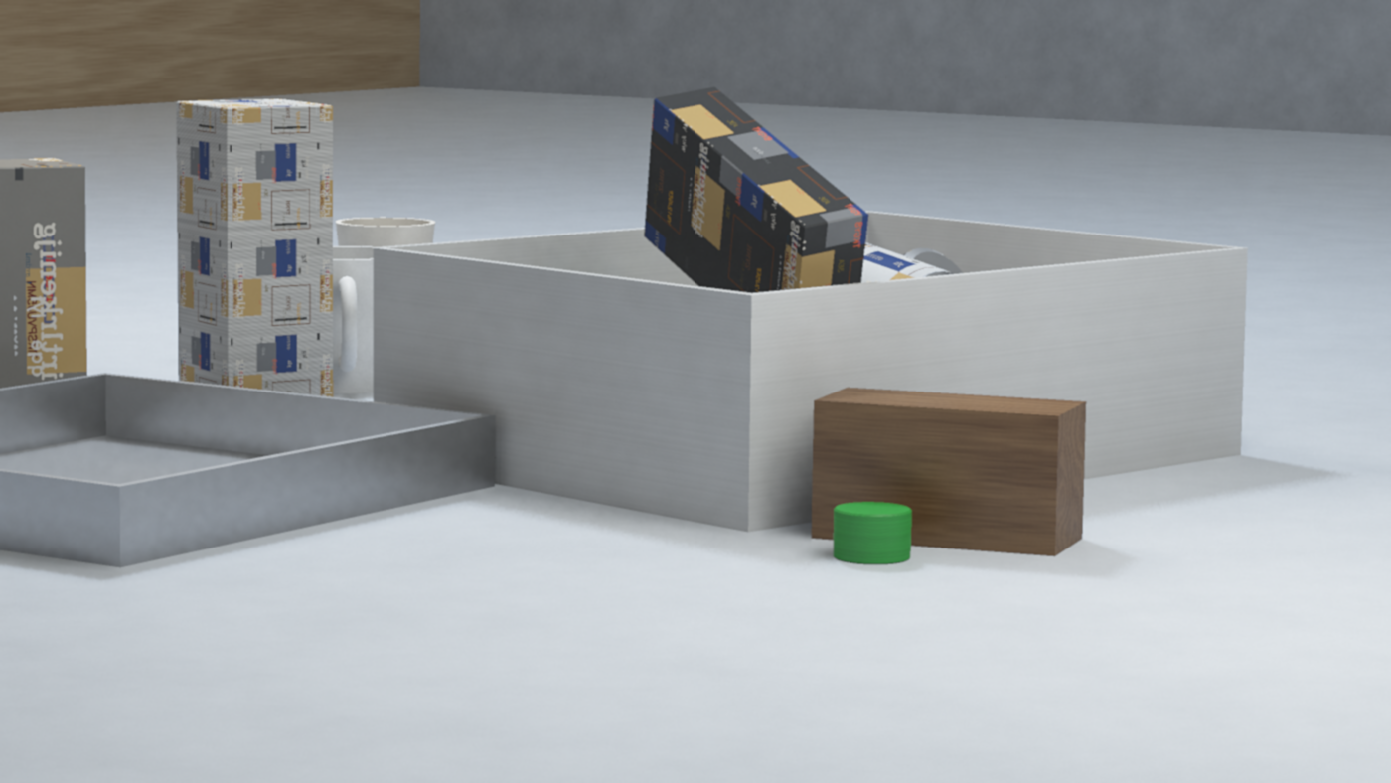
Operator: Quick one: the tray at x=208, y=433 or the block at x=955, y=466, which is farther out from the camera?
Robot: The tray
Operator: Compute the depth of the box at x=255, y=244 in camera coordinates.
Robot: 7.2 ft
Operator: I want to know how far pixel x=768, y=773 is from the box at x=255, y=244.
Robot: 3.1 ft
Operator: I'm wondering how far the tray at x=208, y=433 is from the block at x=955, y=466.
Robot: 1.6 ft
Operator: Which of pixel x=176, y=41 or pixel x=896, y=461 is the shorter distance from the camera?
Robot: Pixel x=896, y=461
